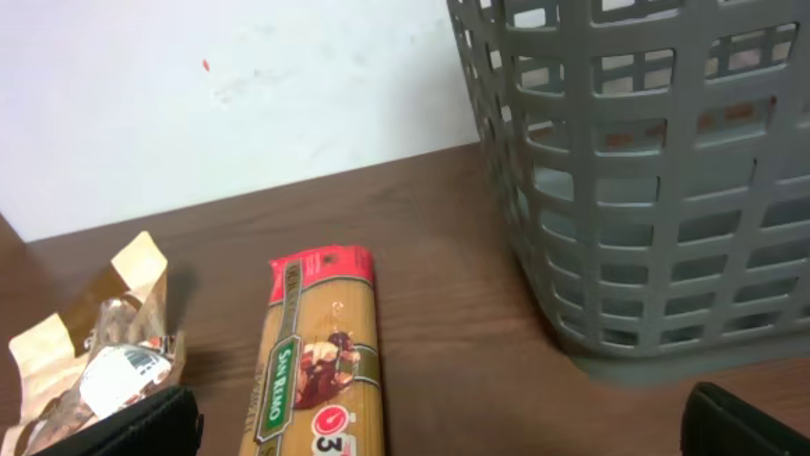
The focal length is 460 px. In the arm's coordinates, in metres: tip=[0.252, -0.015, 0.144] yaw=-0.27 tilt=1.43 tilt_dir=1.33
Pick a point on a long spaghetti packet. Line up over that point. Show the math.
Long spaghetti packet: pixel (320, 376)
Going straight down, the gripper lands: below the picture
Offset right in the picture ~ -0.081 m
Offset up in the picture ~ 0.125 m
Picture right, in the arm's axes = (cos(yaw), sin(yaw)) = (cos(-0.27), sin(-0.27)) = (0.964, -0.267)
Picture up, in the arm's axes = (-sin(yaw), cos(yaw)) = (0.267, 0.964)
Move = offset right * picture right + offset up * picture up = -0.081 * (0.964, -0.267) + 0.125 * (0.267, 0.964) = (-0.045, 0.142) m
Target = tip + move = (0.252, -0.015) + (-0.045, 0.142) = (0.207, 0.127) m
Length of the move = sqrt((-0.045)**2 + 0.142**2) = 0.149 m
Lined up already (within 0.02 m)? 0.149 >= 0.02, so no
